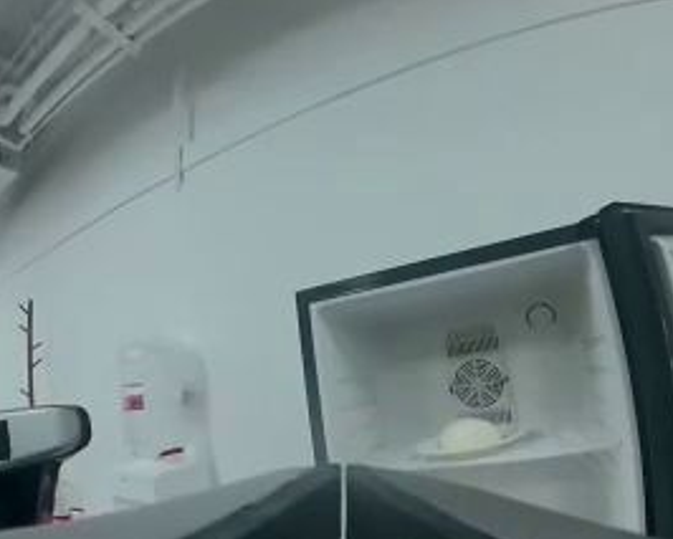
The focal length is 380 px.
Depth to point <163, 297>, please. 5 feet
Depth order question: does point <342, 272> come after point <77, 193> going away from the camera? no
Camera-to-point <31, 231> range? 8 feet
